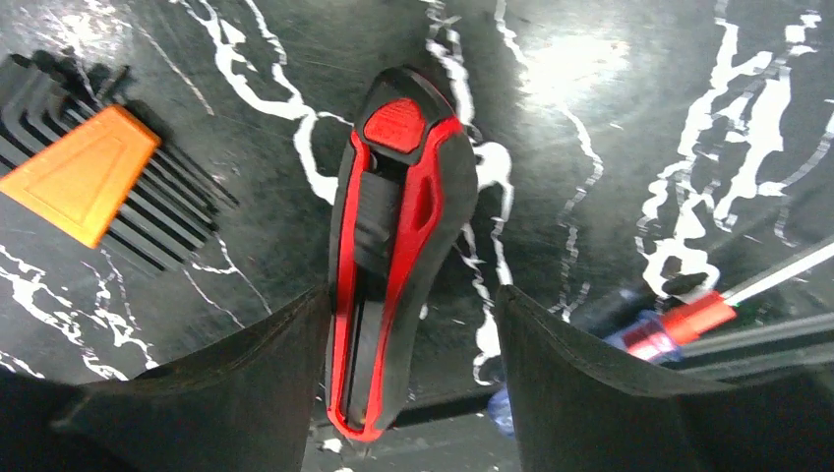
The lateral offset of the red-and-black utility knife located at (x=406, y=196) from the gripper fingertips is 0.2 inches to the right.
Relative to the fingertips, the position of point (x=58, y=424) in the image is lower.
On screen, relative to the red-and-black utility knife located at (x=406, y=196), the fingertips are lower.
